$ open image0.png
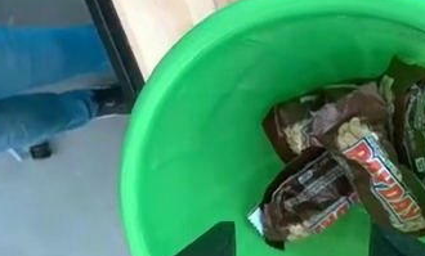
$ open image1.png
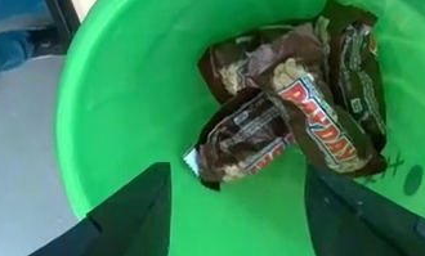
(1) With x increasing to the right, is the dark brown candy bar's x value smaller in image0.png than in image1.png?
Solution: no
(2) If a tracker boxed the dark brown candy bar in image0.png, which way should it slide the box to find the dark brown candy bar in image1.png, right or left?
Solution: left
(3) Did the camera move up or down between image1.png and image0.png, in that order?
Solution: up
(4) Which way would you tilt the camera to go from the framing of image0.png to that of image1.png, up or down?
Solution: down
